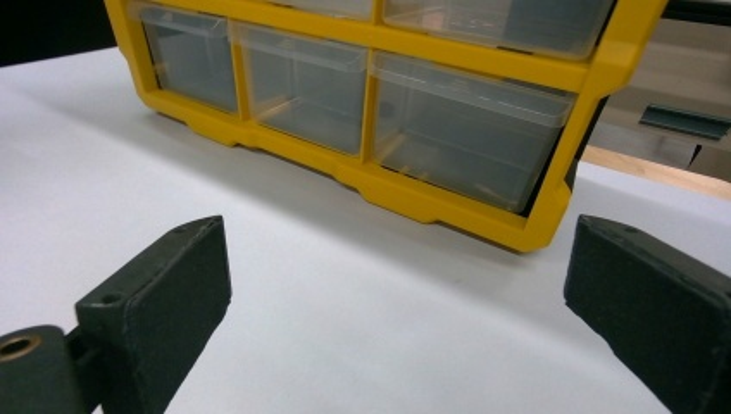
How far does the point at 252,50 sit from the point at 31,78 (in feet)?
1.10

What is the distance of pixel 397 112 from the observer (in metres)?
0.25

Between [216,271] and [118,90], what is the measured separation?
44.1 centimetres

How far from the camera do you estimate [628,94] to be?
1161mm

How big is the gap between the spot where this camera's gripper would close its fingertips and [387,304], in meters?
0.10

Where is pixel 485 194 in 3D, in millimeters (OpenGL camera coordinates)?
(79, 8, -246)

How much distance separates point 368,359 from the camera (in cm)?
17.7

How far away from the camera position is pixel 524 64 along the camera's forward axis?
188mm

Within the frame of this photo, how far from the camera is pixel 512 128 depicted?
21.7 centimetres

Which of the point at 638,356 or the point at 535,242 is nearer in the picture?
the point at 638,356

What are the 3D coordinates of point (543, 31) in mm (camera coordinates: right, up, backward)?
(88, 86, -184)

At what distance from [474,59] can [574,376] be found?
166 millimetres

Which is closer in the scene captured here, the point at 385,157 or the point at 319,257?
the point at 319,257

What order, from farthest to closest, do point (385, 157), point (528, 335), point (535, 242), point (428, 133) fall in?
1. point (385, 157)
2. point (428, 133)
3. point (535, 242)
4. point (528, 335)

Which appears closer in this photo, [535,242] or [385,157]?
[535,242]

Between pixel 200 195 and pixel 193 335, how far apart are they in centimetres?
21.5

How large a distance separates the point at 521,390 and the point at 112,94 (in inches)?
18.65

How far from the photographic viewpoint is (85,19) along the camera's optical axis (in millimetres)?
768

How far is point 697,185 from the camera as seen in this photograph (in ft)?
1.26

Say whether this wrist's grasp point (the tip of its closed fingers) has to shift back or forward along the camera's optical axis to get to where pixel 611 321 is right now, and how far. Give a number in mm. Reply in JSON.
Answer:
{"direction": "back", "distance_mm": 31}

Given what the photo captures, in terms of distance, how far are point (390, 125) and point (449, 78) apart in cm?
5.9

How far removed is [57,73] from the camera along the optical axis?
1.481ft

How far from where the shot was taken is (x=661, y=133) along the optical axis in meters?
1.18

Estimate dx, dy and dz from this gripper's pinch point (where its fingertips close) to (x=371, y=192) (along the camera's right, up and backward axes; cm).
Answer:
(-0.4, 1.7, -15.9)

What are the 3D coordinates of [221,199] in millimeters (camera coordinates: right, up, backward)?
(-103, 5, -270)

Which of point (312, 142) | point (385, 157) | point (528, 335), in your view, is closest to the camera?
point (528, 335)

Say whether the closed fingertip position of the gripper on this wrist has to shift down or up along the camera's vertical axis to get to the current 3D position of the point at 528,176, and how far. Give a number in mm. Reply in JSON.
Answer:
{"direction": "up", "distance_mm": 24}
